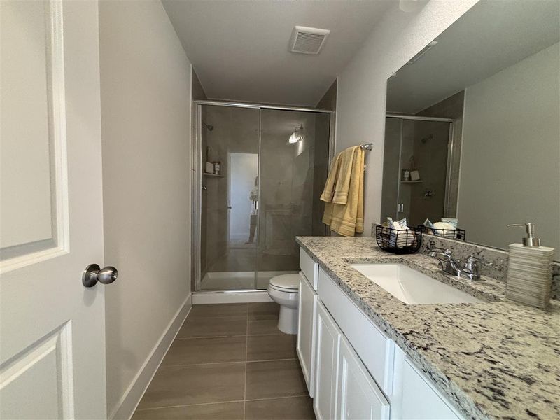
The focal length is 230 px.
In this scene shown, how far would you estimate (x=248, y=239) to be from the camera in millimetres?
2951

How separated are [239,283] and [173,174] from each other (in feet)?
5.24

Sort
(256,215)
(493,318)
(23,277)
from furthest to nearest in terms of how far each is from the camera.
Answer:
(256,215) > (493,318) > (23,277)

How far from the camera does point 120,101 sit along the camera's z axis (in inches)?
40.6

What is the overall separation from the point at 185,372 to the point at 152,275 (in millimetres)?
660

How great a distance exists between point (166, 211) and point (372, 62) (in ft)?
6.05

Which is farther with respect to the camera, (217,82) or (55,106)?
(217,82)

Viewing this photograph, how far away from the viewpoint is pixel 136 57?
3.79 ft

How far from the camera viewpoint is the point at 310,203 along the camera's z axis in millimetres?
2961

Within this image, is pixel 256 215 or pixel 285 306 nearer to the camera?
pixel 285 306

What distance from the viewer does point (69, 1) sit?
518 mm

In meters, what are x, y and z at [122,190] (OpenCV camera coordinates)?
(-0.74, -0.09, 1.06)

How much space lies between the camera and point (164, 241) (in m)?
1.61

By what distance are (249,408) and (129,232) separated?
1124 mm

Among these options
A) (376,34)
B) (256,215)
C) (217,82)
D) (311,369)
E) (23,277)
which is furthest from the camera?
(256,215)

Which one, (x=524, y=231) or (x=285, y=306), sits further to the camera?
(x=285, y=306)

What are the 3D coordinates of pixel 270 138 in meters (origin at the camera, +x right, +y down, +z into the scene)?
(-0.12, -0.89, 2.82)

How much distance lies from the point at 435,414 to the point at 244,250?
8.80 feet

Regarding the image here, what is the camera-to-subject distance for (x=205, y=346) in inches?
67.1

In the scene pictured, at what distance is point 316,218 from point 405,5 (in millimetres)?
2008

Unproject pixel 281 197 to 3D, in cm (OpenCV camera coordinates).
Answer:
(2, -17, 293)

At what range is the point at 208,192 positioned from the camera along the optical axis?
2.75 meters

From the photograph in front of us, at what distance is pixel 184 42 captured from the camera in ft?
5.98
